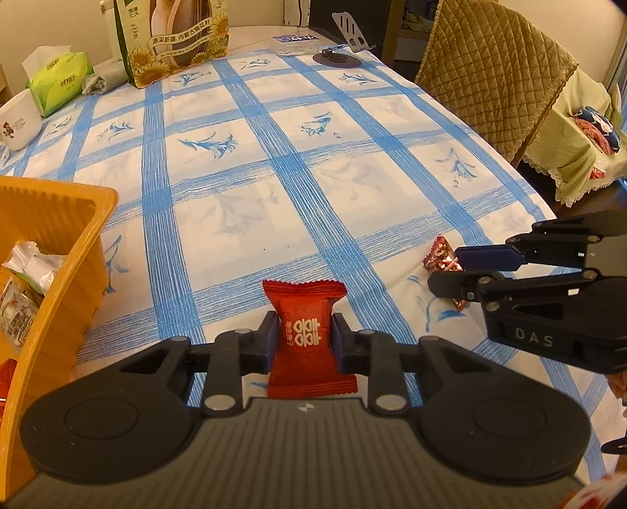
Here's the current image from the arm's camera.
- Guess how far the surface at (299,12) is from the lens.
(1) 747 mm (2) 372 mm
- 1
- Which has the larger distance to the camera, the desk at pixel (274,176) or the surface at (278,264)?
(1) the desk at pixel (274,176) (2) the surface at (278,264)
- 1
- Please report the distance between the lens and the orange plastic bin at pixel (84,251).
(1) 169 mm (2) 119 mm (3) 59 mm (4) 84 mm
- 2
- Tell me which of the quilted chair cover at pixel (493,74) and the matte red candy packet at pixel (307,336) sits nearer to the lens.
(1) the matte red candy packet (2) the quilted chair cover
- 1
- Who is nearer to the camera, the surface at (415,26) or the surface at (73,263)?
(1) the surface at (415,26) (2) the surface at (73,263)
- 2
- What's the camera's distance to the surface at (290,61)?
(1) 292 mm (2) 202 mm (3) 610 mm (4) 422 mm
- 4
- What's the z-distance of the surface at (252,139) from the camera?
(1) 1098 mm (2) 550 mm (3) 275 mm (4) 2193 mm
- 3
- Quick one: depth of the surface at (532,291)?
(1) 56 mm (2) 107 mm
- 2
